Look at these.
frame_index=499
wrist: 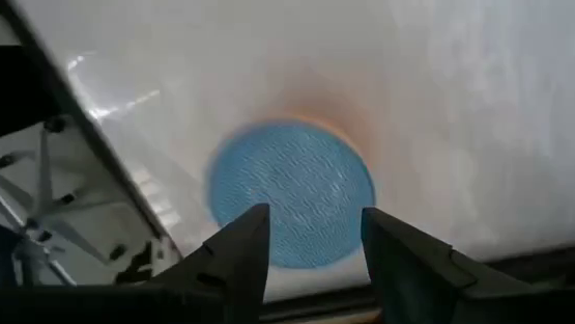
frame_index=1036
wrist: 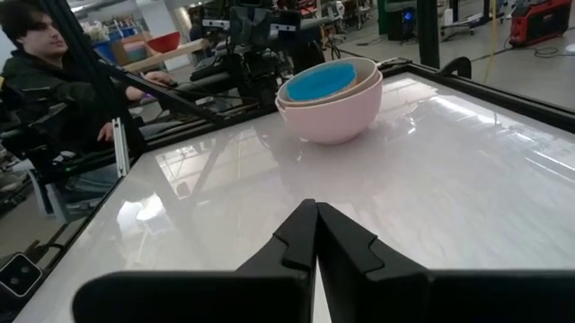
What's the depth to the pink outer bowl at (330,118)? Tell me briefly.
I'd estimate 42.8 centimeters.
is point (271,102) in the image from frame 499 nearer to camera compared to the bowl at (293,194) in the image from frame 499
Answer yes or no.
No
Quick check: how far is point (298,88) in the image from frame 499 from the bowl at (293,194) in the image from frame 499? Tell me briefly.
Around 8.2 centimeters.
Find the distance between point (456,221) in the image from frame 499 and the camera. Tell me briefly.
Its depth is about 26.9 centimeters.
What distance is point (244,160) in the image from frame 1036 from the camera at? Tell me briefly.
Estimated at 53.2 centimeters.
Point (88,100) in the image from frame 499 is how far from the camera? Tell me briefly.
27.6 centimeters from the camera.
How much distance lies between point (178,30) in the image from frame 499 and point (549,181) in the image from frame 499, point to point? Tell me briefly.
Looks like 29.3 centimeters.
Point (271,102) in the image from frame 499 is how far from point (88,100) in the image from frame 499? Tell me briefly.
The distance is about 15.5 centimeters.
